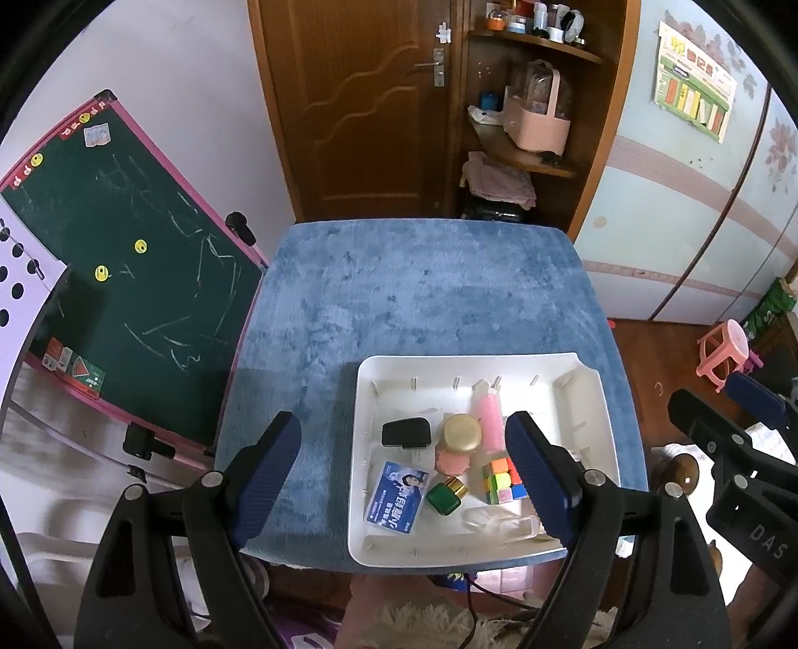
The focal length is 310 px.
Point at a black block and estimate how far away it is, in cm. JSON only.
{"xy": [407, 433], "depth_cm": 35.5}
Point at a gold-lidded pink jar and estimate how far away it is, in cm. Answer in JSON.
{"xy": [461, 434], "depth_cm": 36.1}
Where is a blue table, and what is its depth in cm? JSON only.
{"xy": [424, 279], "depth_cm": 54.6}
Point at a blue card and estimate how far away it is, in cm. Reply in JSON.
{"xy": [397, 498], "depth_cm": 31.2}
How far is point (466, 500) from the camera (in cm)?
34.1
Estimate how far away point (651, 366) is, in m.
1.128
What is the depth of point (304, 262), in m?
0.580
